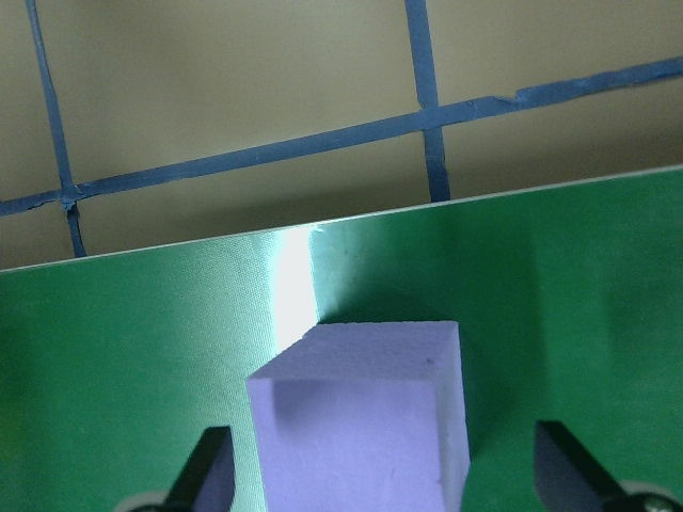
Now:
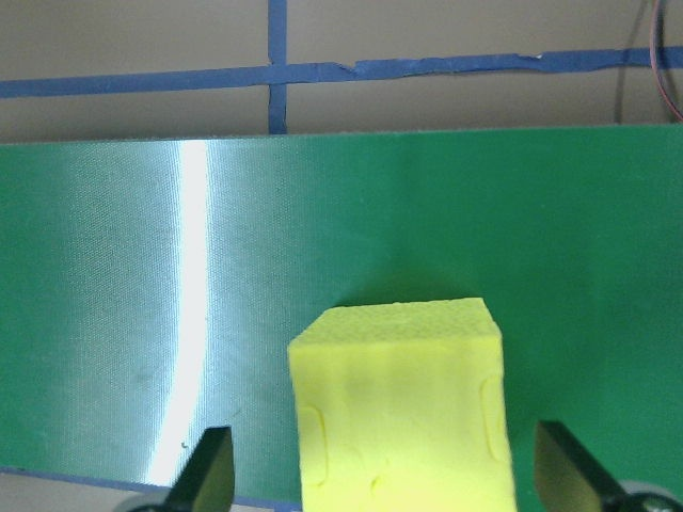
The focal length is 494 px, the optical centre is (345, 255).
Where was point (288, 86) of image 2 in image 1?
[444, 129]
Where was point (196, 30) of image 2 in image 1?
[339, 88]
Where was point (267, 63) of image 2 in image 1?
[418, 108]
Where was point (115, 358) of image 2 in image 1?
hidden
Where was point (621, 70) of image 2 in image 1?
out of view
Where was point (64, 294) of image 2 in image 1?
hidden
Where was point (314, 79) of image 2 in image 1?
[471, 117]
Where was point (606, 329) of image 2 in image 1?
out of view
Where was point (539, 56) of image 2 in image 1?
out of view
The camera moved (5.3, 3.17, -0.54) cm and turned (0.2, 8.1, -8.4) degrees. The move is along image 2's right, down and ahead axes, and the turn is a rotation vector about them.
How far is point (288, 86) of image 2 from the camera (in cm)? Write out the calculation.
Same point in image 1: (444, 129)
Lens distortion: small
With the camera's turn undone = (444, 129) rotated by (-0.2, -8.1, 8.4) degrees = (390, 144)
Shift in x = 390 - 288 = 102 px
Pixels from centre = 390 - 345 = 45 px
Depth = (focal length × move right - pixels from centre × move ahead) / shift = (494 × 5.3 - 45 × (-0.54)) / 102 = (2618.2 - (-24.3)) / 102 = 2642.5 / 102 = 25.9 cm
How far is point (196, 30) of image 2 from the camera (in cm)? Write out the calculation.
Same point in image 1: (339, 88)
Lens distortion: small
With the camera's turn undone = (339, 88) rotated by (-0.2, -8.1, 8.4) degrees = (294, 84)
Shift in x = 294 - 196 = 98 px
Pixels from centre = 294 - 345 = -51 px
Depth = (focal length × move right - pixels from centre × move ahead) / shift = (494 × 5.3 - (-51) × (-0.54)) / 98 = (2618.2 - 27.54) / 98 = 2590.66 / 98 = 26.4 cm
